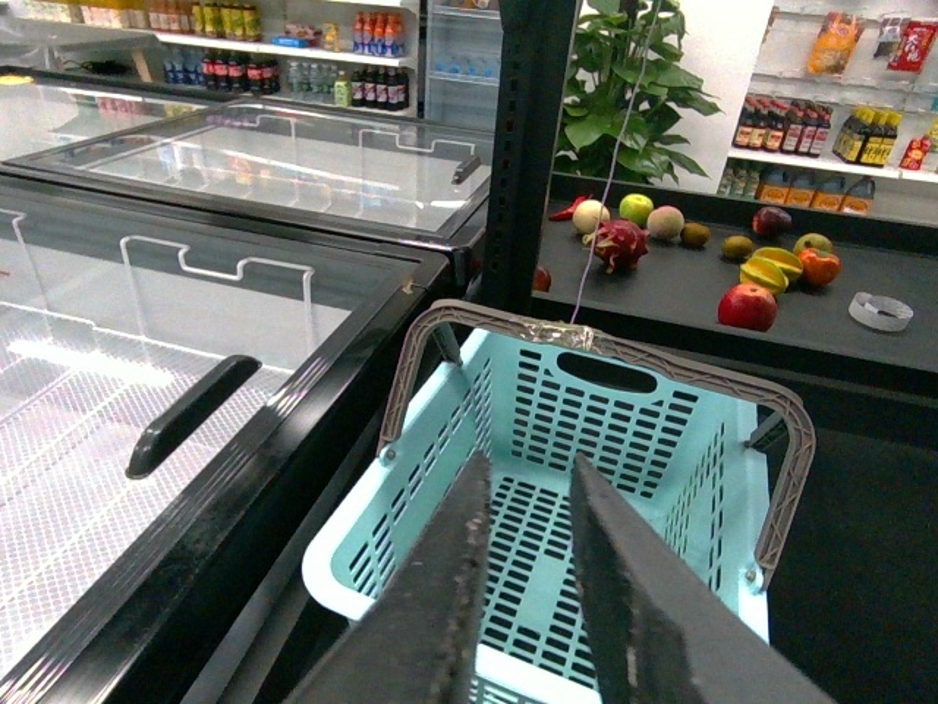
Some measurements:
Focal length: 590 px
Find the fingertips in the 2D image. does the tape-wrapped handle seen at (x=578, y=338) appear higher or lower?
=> higher
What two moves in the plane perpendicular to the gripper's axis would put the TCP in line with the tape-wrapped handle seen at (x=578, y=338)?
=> 2.5 in right; 4.7 in down
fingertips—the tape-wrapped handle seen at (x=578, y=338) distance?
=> approx 12.1 in
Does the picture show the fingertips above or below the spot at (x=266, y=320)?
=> below
